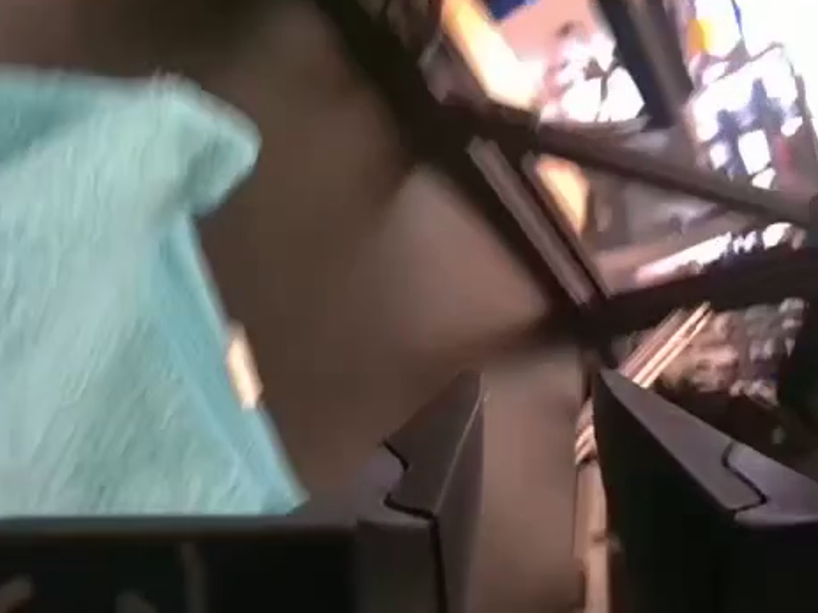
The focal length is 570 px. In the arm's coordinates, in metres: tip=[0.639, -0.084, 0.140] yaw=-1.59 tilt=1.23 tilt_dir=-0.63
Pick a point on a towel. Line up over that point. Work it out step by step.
Towel: at (85, 419)
Where the gripper would land: (173, 476)
Gap right in the picture ≈ -0.029 m
Gap up in the picture ≈ 0.008 m
Picture right, in the arm's axes = (cos(yaw), sin(yaw)) = (cos(-1.59), sin(-1.59)) = (-0.019, -1.000)
Picture up, in the arm's axes = (-sin(yaw), cos(yaw)) = (1.000, -0.019)
Move = gap right × picture right + gap up × picture up = -0.029 × (-0.019, -1.000) + 0.008 × (1.000, -0.019) = (0.009, 0.029) m
New position = tip + move = (0.639, -0.084) + (0.009, 0.029) = (0.648, -0.055) m
Distance to move = √(0.009² + 0.029²) = 0.030 m
Lined up to begin with (within 0.02 m)? 0.030 ≥ 0.02, so no
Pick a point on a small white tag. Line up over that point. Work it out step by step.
Small white tag: at (239, 357)
Where the gripper would land: (173, 476)
Gap right in the picture ≈ 0.015 m
Gap up in the picture ≈ 0.045 m
Picture right, in the arm's axes = (cos(yaw), sin(yaw)) = (cos(-1.59), sin(-1.59)) = (-0.019, -1.000)
Picture up, in the arm's axes = (-sin(yaw), cos(yaw)) = (1.000, -0.019)
Move = gap right × picture right + gap up × picture up = 0.015 × (-0.019, -1.000) + 0.045 × (1.000, -0.019) = (0.045, -0.016) m
New position = tip + move = (0.639, -0.084) + (0.045, -0.016) = (0.684, -0.100) m
Distance to move = √(0.045² + (-0.016)²) = 0.048 m
Lined up to begin with (within 0.02 m)? 0.048 ≥ 0.02, so no
